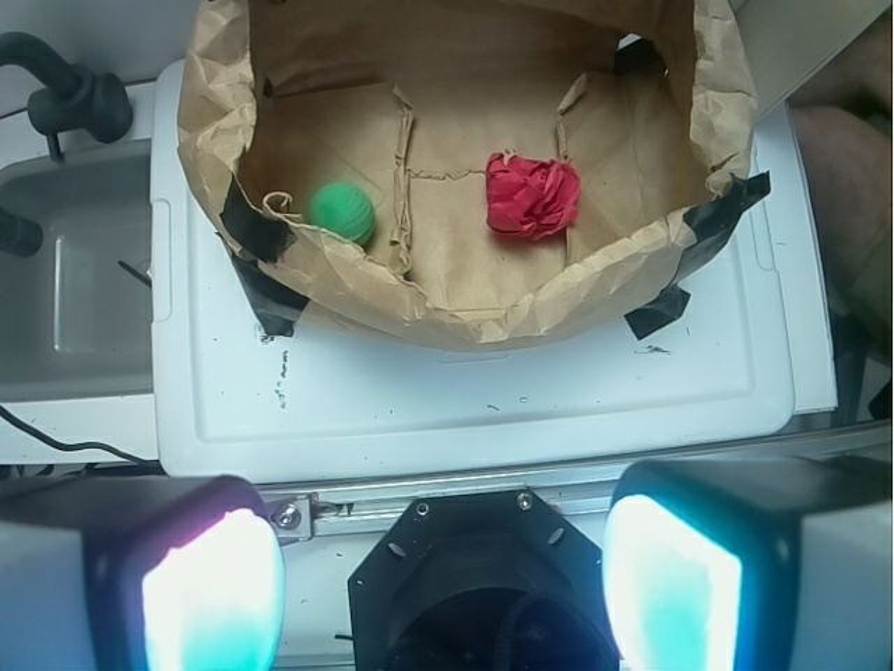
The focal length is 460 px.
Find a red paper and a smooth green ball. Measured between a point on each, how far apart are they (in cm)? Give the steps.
Red paper: pixel (531, 196), depth ≈ 26.5 cm
Smooth green ball: pixel (342, 210), depth ≈ 28.2 cm
Difference in the image plane ≈ 11.2 cm
Depth difference = 28.2 - 26.5 = 1.7 cm
Distance = √(difference in the image plane² + depth difference²) = √(11.2² + 1.7²) = 11.3 cm
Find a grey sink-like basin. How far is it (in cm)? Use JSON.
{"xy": [70, 280], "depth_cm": 31.3}
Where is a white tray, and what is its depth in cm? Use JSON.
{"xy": [461, 406], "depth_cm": 28.7}
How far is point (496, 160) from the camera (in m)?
0.271
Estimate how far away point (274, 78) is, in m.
0.286
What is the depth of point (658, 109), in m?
0.285
